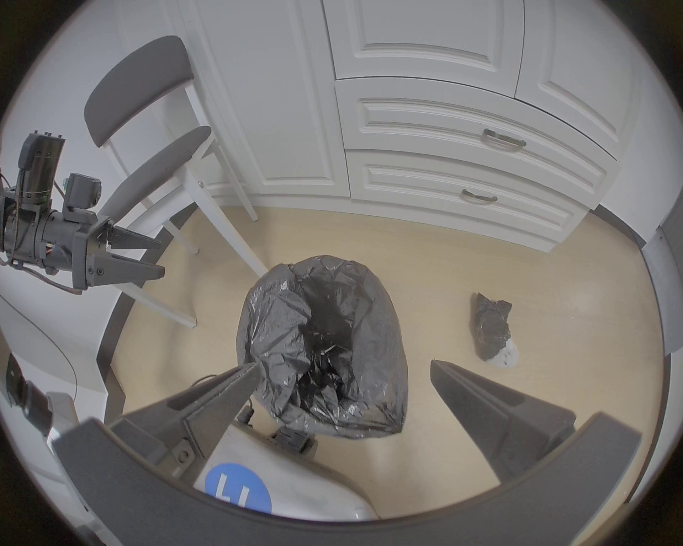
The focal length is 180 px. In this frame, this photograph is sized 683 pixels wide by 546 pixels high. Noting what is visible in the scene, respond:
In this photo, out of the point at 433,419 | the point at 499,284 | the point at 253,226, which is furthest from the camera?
the point at 253,226

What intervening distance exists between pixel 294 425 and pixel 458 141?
0.61 metres

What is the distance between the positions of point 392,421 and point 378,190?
57.6 centimetres

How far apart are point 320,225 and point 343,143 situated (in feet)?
1.00

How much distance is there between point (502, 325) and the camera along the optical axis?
326mm

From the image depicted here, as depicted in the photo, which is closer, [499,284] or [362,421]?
[362,421]

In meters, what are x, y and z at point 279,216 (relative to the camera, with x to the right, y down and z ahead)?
(-0.265, -0.245, 0.747)

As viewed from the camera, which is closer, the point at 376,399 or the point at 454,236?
the point at 376,399

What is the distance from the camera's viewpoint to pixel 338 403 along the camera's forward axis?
0.613ft

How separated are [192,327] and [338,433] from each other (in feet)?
2.06

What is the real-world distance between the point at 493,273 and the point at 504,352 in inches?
10.70

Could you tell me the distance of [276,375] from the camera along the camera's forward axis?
20.1 cm

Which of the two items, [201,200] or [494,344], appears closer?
[201,200]

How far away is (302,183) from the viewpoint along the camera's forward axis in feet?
2.00

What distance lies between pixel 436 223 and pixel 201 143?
0.73 m

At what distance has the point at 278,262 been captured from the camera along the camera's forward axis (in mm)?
618

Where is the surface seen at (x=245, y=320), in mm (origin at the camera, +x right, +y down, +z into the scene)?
(-142, 69, 252)

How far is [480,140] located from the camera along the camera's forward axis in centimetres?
30.7

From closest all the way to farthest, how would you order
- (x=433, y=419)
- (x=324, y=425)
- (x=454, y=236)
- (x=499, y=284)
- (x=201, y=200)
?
(x=324, y=425) < (x=201, y=200) < (x=433, y=419) < (x=499, y=284) < (x=454, y=236)

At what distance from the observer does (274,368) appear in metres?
0.21

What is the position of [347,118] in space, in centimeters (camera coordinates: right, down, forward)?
(1.4, -38.4, 37.6)

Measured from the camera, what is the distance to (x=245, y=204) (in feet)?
2.21

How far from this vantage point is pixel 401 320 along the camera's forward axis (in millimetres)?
463
